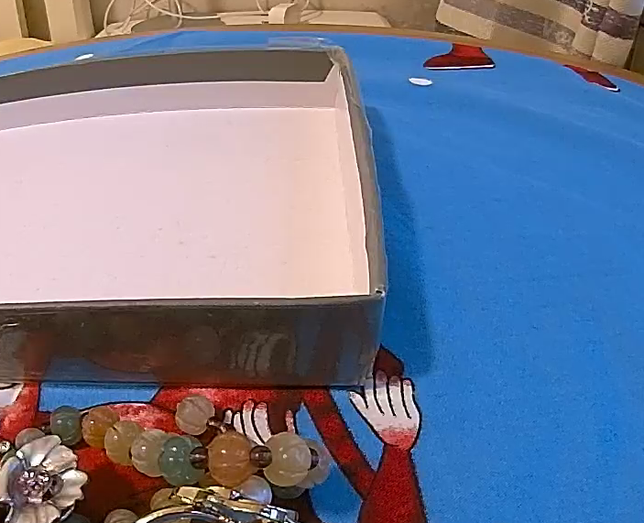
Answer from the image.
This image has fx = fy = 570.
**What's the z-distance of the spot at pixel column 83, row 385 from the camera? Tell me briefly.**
The spot at pixel column 83, row 385 appears at a camera distance of 13.7 cm.

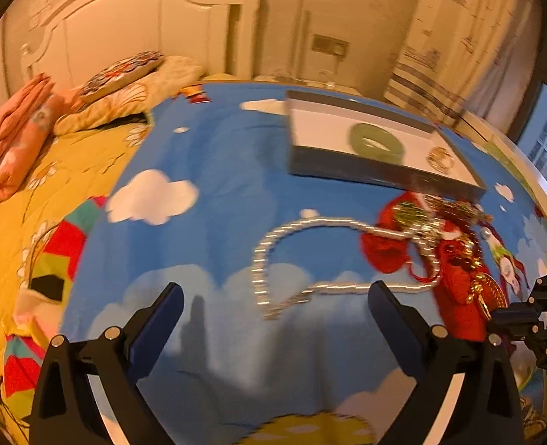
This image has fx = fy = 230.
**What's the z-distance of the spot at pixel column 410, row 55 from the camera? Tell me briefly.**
The spot at pixel column 410, row 55 appears at a camera distance of 59.8 cm.

